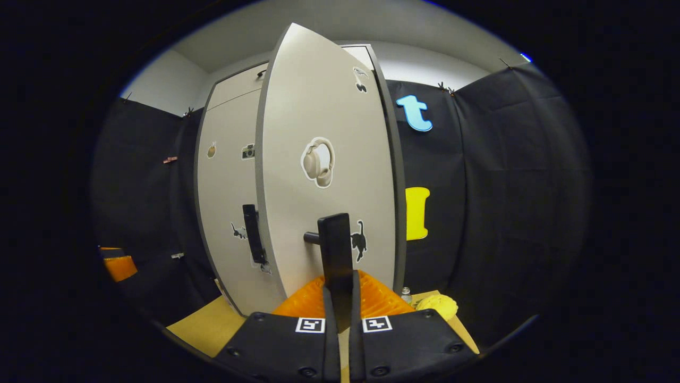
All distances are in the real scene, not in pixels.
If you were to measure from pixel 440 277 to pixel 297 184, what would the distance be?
0.826m

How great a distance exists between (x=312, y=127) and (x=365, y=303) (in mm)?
152

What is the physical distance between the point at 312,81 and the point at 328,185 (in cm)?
11.7

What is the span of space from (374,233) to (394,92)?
0.784m

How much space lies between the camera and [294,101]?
117 mm

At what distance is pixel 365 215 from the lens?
0.164 meters

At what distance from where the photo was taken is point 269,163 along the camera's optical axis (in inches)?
4.11

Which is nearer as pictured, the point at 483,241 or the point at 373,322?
the point at 373,322

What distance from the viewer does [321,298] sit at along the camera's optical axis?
0.095 metres

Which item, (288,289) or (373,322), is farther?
(288,289)

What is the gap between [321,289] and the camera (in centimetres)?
10.8

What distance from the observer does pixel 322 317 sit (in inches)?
2.91

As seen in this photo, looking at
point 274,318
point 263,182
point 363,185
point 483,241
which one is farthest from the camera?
point 483,241

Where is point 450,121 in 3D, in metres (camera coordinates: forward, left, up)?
(0.616, -0.519, 0.400)

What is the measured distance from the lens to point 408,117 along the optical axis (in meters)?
0.611

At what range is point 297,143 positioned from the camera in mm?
121

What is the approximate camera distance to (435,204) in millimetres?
598

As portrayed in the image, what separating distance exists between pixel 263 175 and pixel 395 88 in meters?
0.849

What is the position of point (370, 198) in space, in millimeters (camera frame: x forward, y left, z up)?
(169, -29, -3)

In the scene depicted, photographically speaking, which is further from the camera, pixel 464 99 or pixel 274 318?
pixel 464 99

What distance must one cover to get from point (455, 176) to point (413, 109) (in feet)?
1.235

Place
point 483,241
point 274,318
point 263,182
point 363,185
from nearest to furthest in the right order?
point 274,318
point 263,182
point 363,185
point 483,241

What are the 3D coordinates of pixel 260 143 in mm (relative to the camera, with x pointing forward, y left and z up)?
(101, 55, 40)
